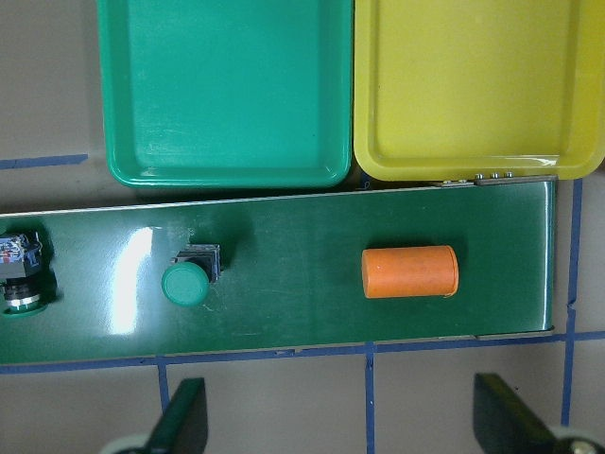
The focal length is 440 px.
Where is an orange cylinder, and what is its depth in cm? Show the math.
Position in the image: (398, 271)
Opposite edges: (362, 273), (458, 270)
Span in the image = √((458 - 362)² + (273 - 270)²) = 96 px
True span ≈ 8.6 cm
Depth = focal length · true span / span in the image = 440 · 8.6 / 96 = 39.4 cm
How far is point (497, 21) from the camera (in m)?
0.455
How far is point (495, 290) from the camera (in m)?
0.431
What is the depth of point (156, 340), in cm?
43.7
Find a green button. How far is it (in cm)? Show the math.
Position in the image: (185, 284)
Opposite edges: (162, 284), (208, 284)
Span in the image = 208 - 162 = 46 px
True span ≈ 3.7 cm
Depth = focal length · true span / span in the image = 440 · 3.7 / 46 = 35.4 cm
